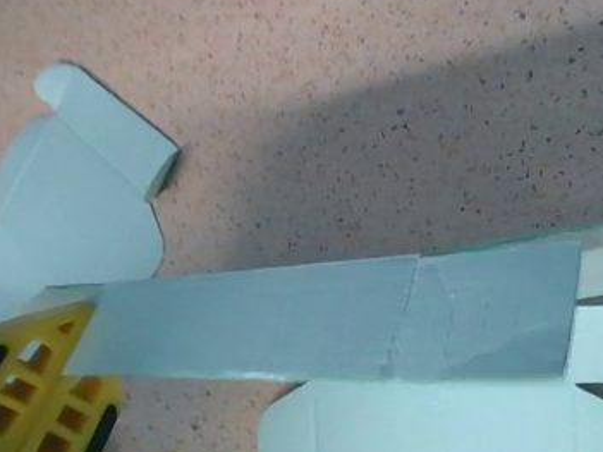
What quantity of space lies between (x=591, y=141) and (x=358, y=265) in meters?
0.16

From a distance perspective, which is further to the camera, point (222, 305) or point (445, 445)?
point (445, 445)

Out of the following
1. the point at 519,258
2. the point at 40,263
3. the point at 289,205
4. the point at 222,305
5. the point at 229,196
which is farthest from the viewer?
the point at 40,263

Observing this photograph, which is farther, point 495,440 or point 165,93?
point 165,93

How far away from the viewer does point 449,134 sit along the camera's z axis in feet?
1.10

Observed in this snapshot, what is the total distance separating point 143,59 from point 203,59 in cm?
6.3

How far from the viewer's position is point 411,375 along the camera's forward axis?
15.5 centimetres

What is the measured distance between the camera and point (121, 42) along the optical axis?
20.46 inches

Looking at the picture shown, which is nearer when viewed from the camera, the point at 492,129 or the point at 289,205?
the point at 492,129

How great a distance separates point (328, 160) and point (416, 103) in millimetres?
60

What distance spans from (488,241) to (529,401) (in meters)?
0.08

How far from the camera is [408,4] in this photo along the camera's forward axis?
0.36m

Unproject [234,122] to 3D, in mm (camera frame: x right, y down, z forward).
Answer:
(-41, -65, 432)

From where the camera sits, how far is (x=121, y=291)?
260 mm

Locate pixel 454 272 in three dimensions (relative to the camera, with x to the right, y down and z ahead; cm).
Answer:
(3.9, 1.2, 16.9)

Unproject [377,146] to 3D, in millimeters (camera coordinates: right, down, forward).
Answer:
(41, -43, 362)

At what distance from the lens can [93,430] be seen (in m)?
0.25

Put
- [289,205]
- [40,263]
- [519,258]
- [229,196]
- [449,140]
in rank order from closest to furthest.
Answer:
1. [519,258]
2. [449,140]
3. [289,205]
4. [229,196]
5. [40,263]

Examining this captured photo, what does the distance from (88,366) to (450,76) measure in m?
0.22

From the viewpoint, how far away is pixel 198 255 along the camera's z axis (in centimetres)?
43.2

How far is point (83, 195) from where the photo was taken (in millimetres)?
511

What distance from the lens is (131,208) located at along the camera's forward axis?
1.564ft

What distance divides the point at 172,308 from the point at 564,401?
166 mm
